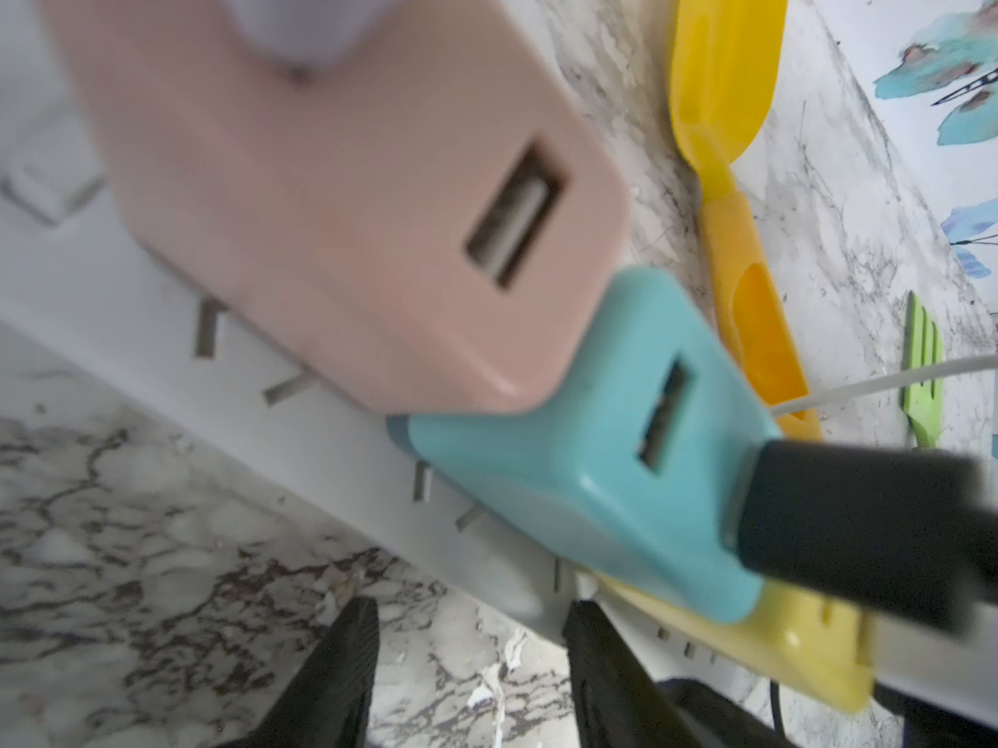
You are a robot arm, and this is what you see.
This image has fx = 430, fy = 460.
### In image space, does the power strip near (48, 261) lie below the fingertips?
no

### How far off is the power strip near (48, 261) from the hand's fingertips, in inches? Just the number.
4.0

